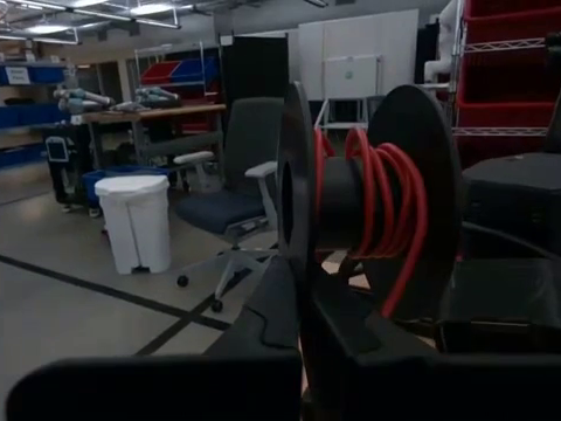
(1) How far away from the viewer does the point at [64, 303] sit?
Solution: 2.14 meters.
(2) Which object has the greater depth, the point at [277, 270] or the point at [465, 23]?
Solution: The point at [465, 23].
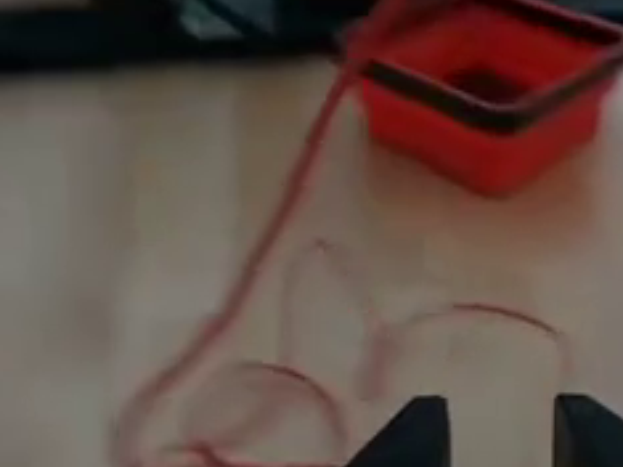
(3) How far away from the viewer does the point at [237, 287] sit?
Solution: 0.37 meters.
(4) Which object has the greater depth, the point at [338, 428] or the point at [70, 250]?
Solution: The point at [70, 250].
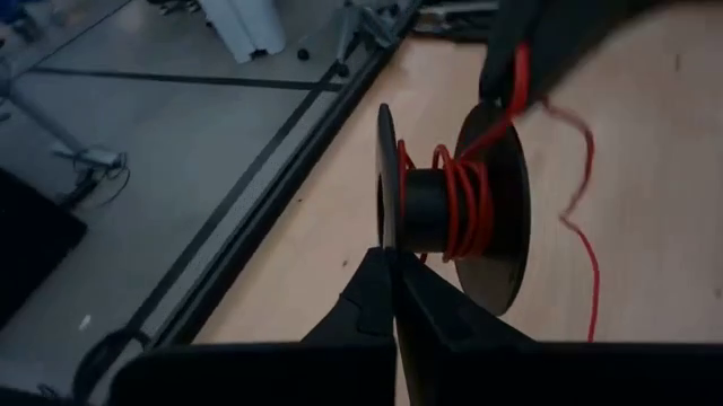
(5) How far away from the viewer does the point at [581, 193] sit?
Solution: 0.28 meters.
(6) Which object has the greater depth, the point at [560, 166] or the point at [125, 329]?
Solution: The point at [125, 329].
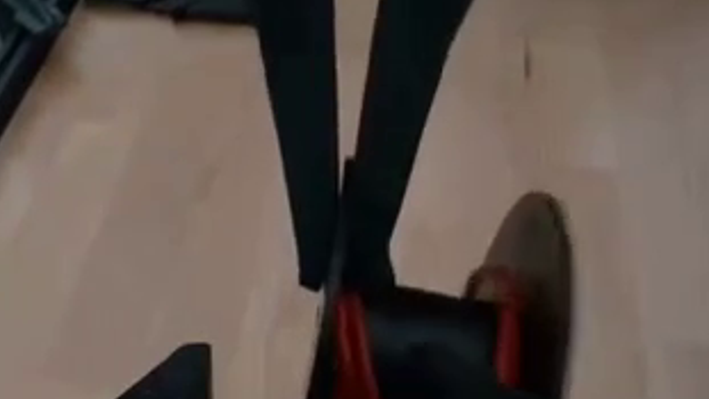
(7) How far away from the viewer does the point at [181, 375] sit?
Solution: 0.09 meters.
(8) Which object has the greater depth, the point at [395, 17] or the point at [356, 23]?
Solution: The point at [356, 23].
